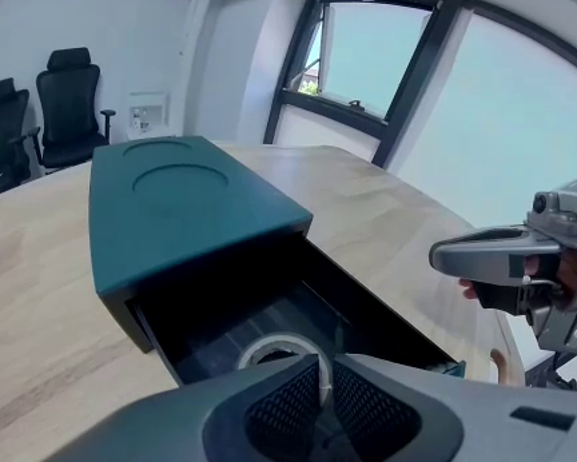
Query: I need to know if the surface at (182, 187) is closer than 5 inches to the camera.
Result: no
Query: What is the depth value of the surface at (502, 293) in inches? Just the number.
Result: 4.5
Query: Estimate the camera's range to the drawer @ (225, 319). (in inches) Just the number.
Result: 5.9
Query: How far does the drawer @ (225, 319) sit from the surface at (182, 187) in inches? Just the number.
Result: 4.5
Query: Kindly provide the distance between the surface at (502, 136) and the surface at (363, 99). (in inches) Just the number.
Result: 37.7
